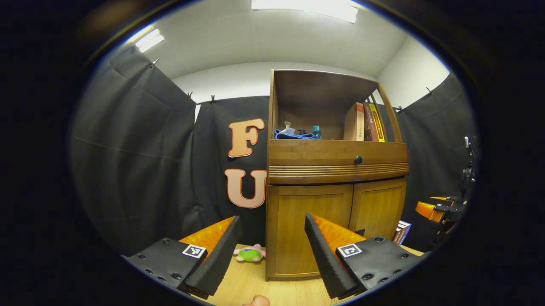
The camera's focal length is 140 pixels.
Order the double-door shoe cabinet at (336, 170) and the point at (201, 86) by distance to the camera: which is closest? Looks like the double-door shoe cabinet at (336, 170).
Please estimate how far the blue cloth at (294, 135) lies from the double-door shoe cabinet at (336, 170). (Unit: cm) Looks like 22.2 cm.
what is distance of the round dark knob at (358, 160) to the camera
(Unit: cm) It's 35.9 cm away.
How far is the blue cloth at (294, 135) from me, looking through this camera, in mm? Depth: 514 mm.
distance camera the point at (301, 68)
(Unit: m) Roughly 1.933 m.
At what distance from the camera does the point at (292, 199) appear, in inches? Looks like 15.4 in.
